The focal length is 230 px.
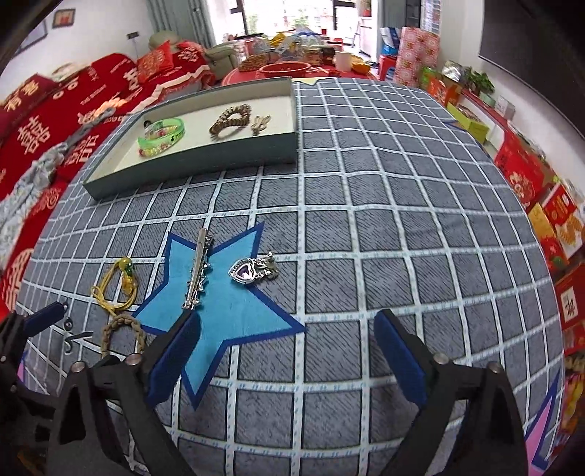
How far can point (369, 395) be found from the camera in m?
0.10

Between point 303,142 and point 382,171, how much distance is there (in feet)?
0.30

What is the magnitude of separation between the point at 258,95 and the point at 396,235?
31.8cm

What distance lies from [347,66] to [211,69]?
1.77 meters

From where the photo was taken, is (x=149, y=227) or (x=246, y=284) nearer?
(x=246, y=284)

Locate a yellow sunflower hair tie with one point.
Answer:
(119, 284)

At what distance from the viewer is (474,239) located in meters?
0.15

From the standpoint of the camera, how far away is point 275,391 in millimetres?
112

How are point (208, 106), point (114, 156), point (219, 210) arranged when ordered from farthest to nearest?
point (208, 106)
point (114, 156)
point (219, 210)

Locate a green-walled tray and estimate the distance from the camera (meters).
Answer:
[197,164], 0.204 meters

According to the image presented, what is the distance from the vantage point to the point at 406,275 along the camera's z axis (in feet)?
0.46

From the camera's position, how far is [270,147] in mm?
192

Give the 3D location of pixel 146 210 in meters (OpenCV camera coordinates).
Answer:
(-0.146, -0.042, 0.200)

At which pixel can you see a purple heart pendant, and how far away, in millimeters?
[247, 273], 149 millimeters

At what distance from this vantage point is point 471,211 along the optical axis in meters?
0.16

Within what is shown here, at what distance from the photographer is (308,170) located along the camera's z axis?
20.3 centimetres

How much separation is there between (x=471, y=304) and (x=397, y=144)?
0.19m

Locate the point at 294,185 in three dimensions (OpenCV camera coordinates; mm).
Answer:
(7, -57, 193)

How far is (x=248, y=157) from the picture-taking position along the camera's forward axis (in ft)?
0.66

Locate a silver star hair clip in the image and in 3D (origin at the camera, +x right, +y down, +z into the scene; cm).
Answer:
(197, 273), at (-6.2, 1.6, 14.9)

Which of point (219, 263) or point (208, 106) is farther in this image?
point (208, 106)

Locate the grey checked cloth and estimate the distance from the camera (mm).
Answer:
[366, 205], 174 mm
